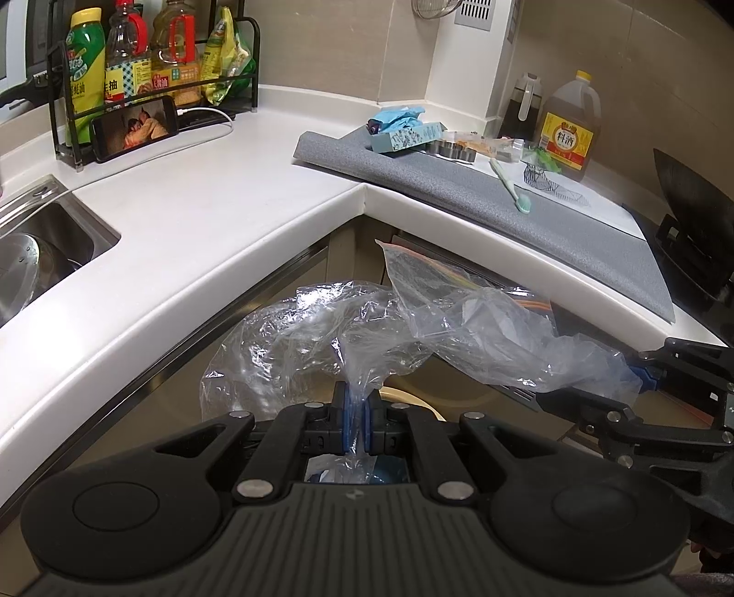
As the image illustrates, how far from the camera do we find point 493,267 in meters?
0.364

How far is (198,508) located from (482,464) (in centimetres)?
6.2

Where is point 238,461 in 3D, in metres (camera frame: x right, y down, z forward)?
(-0.029, 0.039, 0.076)

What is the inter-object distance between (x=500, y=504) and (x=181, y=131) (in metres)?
0.712

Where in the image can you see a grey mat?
[530,219]

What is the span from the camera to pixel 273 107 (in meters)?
0.666

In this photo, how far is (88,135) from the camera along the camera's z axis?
386 mm

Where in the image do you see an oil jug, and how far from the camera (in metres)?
[569, 124], 0.584 metres

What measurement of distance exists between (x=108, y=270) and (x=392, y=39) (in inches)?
23.67

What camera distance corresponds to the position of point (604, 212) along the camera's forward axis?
452mm

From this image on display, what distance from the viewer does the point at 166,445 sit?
70 mm

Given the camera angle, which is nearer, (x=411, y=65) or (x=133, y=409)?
(x=133, y=409)

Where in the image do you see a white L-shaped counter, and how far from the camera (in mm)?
[220, 216], 313 mm

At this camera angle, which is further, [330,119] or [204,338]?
[330,119]

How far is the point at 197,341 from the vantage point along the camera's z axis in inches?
10.43

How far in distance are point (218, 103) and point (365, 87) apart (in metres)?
0.309

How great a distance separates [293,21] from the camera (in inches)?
21.12

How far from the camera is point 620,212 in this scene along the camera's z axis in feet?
1.548

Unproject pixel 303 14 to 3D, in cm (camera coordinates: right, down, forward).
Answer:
(-11.2, -61.6, 51.9)

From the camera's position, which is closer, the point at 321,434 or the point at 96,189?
the point at 321,434

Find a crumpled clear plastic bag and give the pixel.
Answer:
(294,349)

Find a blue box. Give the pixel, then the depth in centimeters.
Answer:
(408, 136), 48.5 centimeters

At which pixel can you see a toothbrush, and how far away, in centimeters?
[509, 184], 45.8 centimeters
